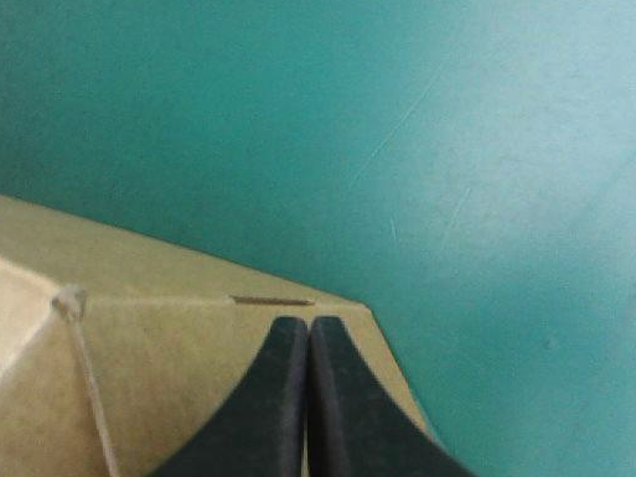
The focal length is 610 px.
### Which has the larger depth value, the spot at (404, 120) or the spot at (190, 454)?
The spot at (404, 120).

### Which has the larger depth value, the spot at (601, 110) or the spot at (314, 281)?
The spot at (314, 281).

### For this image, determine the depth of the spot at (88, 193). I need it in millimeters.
332 millimeters.

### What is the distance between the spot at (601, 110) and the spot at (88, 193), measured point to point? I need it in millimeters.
254 millimeters.

